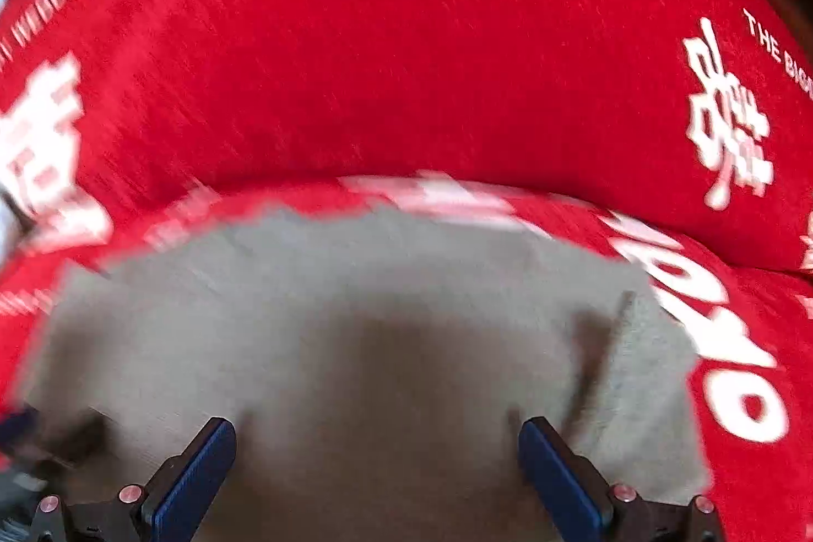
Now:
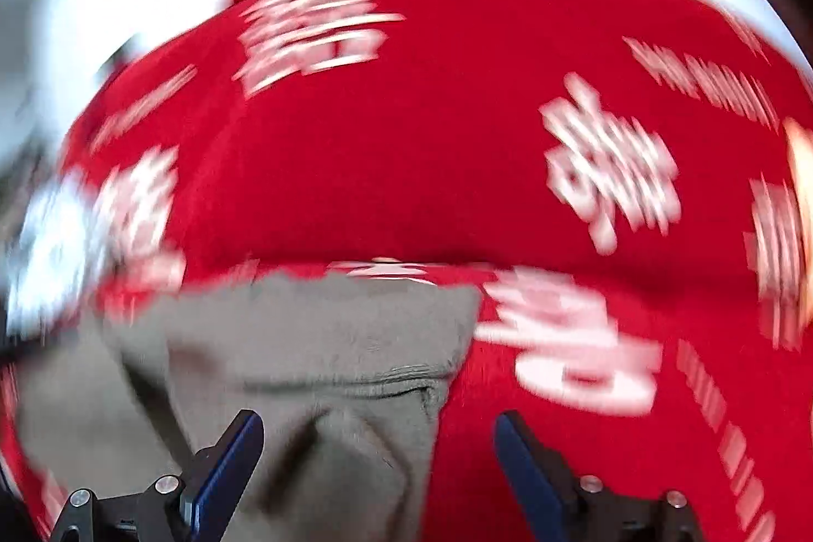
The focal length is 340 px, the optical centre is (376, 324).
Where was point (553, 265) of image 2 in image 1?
[659, 217]
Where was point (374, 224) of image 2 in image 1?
[433, 131]
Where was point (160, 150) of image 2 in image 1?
[56, 66]
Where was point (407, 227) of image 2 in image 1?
[489, 141]
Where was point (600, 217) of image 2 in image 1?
[721, 173]
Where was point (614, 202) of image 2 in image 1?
[733, 160]
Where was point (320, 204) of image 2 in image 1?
[335, 94]
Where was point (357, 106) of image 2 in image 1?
out of view
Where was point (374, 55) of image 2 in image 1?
out of view
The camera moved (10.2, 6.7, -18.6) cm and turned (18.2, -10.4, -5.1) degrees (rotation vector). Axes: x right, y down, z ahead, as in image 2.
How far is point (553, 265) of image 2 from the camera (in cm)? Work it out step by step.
In image 1: (659, 217)
Lens distortion: too large to triangulate
Estimated depth ~ 38.7 cm
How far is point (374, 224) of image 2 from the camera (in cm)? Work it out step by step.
In image 1: (433, 131)
Lens distortion: too large to triangulate
Estimated depth ~ 43.9 cm
